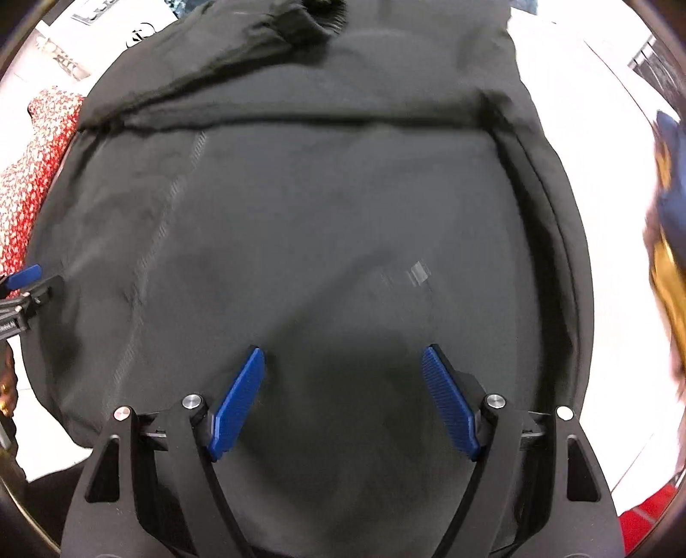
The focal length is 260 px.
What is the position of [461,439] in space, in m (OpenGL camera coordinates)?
(0.038, -0.050, -0.066)

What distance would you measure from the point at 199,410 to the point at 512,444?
92mm

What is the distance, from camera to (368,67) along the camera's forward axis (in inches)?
6.02

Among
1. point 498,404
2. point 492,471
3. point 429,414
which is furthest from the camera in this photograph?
point 429,414

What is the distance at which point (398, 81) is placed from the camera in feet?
0.49

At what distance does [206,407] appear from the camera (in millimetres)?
70

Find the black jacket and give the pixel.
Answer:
[326, 215]

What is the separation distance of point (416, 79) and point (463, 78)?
0.04 metres

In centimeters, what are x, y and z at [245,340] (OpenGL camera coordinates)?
(-5.4, -3.3, -13.8)

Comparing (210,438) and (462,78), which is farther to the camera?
(462,78)

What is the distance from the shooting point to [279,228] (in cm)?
14.9

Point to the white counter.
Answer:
(601,108)

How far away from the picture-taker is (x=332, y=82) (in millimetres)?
156

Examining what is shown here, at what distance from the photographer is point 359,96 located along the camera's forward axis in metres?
0.15

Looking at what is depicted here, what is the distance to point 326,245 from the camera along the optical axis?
14.4 centimetres

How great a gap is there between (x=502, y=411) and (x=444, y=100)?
0.630 ft

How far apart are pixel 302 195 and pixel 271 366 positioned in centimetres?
10.1

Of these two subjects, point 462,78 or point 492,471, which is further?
point 462,78

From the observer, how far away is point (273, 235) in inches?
5.85
